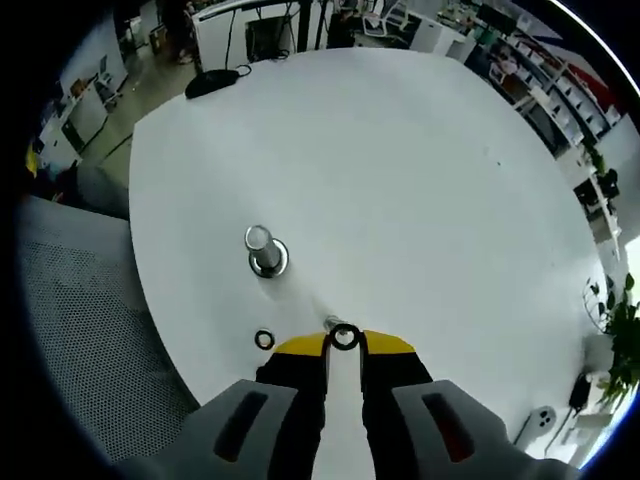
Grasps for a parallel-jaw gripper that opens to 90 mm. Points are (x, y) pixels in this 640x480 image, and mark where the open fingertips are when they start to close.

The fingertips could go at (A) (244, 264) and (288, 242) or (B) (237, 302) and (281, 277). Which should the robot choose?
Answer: A

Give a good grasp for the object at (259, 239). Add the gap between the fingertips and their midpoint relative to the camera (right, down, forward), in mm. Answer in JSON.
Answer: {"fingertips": [[244, 266], [287, 238]], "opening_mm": 41, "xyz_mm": [-55, 9, 159]}

